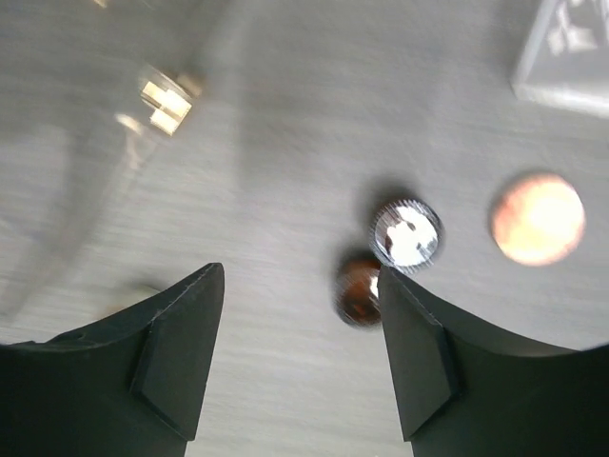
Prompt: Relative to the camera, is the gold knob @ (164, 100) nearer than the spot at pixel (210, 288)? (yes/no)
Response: No

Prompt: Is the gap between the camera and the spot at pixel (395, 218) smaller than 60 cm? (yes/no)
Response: Yes

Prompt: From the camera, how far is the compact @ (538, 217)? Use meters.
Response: 0.245 m

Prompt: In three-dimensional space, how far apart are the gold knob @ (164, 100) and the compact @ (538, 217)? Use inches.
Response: 10.1 in

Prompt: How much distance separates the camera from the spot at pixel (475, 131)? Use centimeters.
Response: 24.1 cm

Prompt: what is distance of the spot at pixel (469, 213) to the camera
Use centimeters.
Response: 25.9 cm

